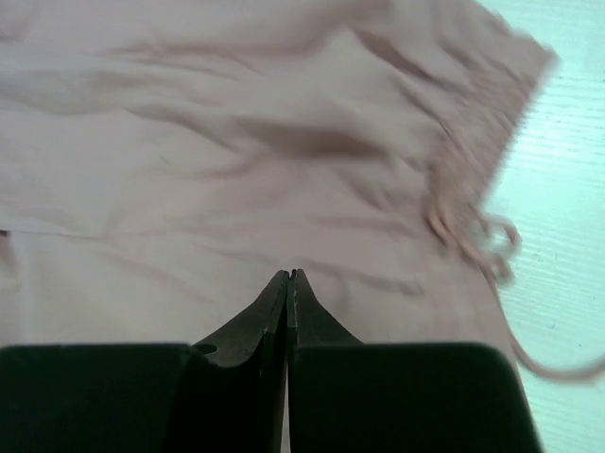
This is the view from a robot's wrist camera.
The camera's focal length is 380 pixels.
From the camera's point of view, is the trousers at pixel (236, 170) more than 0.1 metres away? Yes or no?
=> yes
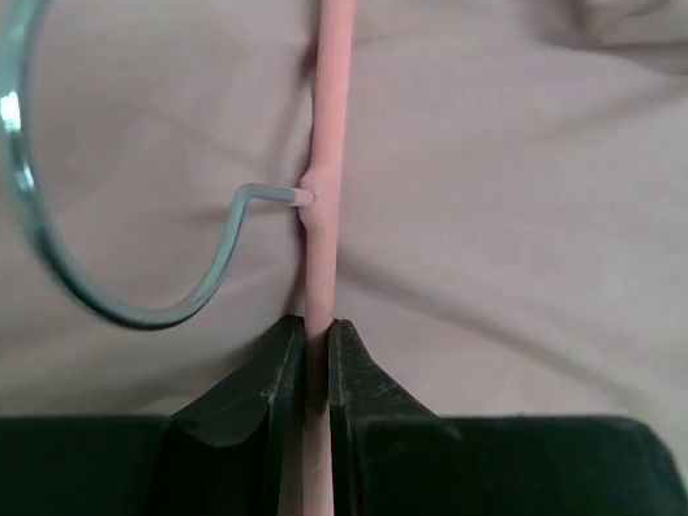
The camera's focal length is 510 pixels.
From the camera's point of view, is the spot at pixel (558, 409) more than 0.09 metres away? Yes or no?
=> yes
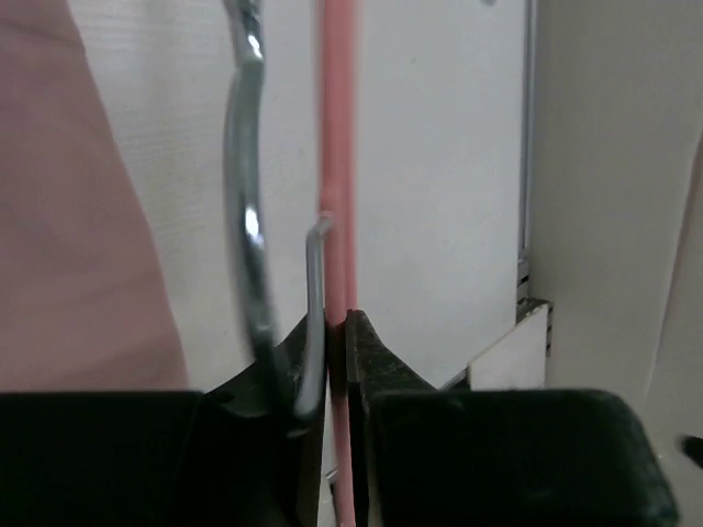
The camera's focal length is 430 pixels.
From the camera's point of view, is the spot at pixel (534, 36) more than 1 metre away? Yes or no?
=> no
